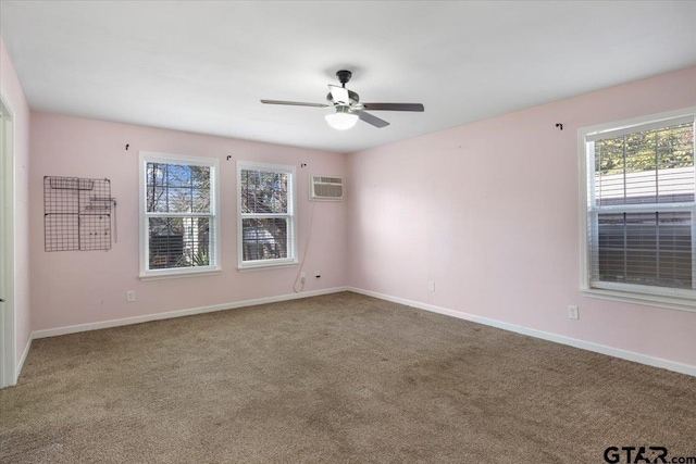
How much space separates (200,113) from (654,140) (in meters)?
4.36

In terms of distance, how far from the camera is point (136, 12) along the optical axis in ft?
7.00

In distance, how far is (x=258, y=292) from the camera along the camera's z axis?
217 inches

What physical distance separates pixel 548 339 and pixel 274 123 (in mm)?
3872

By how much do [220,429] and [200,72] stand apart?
2.61m

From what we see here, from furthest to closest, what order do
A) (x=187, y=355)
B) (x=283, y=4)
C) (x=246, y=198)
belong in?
(x=246, y=198) → (x=187, y=355) → (x=283, y=4)

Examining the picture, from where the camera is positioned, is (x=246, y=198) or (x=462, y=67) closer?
(x=462, y=67)

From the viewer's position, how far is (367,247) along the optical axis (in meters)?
6.12

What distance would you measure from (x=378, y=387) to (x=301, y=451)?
906 millimetres

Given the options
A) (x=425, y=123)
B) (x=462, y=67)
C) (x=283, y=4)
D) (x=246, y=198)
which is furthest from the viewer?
(x=246, y=198)

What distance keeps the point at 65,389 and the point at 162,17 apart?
270 cm

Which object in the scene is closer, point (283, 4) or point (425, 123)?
point (283, 4)

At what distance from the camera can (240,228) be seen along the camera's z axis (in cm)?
534

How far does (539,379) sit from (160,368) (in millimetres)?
3091

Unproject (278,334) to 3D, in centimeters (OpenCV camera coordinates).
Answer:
(-76, 113, 407)

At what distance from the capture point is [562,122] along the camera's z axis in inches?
144

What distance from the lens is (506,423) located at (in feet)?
7.36

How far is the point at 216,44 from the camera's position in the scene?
2.50 m

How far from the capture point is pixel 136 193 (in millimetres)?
4523

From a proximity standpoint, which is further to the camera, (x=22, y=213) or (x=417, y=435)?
(x=22, y=213)

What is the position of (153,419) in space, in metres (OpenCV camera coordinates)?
(-1.22, 1.18, 2.32)

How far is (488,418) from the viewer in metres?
2.29

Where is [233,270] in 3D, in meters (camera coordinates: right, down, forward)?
(-1.64, 0.55, 5.28)
